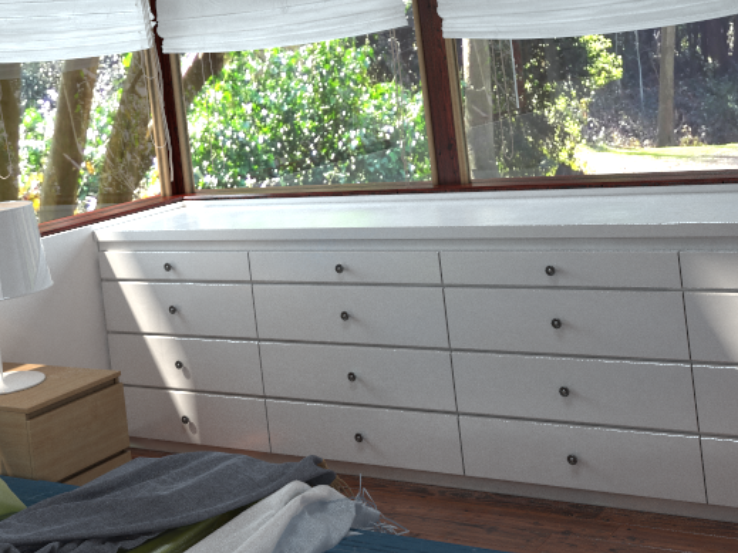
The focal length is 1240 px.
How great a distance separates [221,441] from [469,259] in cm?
131

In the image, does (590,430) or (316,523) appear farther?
(590,430)

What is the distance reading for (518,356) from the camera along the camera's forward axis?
13.5ft

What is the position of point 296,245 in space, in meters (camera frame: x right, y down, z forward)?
(-0.26, -0.11, 4.47)

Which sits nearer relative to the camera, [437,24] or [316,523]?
[316,523]

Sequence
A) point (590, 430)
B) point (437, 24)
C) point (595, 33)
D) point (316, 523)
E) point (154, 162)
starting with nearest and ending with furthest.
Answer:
point (316, 523) < point (590, 430) < point (595, 33) < point (437, 24) < point (154, 162)

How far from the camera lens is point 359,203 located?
491 centimetres

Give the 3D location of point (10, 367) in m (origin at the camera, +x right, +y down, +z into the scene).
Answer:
(-1.26, 0.32, 4.38)

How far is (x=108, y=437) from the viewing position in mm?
4136

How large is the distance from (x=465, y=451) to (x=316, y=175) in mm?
1447

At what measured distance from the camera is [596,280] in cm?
390

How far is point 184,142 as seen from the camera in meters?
5.51

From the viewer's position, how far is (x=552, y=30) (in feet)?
14.6

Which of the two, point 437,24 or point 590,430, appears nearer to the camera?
point 590,430

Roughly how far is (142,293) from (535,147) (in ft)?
5.27

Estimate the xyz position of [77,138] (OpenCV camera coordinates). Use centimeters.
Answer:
(-120, -56, 504)

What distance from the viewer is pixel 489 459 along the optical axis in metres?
4.23

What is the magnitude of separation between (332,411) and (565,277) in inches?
40.7

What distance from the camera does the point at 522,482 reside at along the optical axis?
4225 millimetres

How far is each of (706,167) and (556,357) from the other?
915 millimetres

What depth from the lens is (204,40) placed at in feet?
17.2

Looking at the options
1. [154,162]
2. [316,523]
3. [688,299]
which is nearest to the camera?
[316,523]

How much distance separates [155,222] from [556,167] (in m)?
1.60
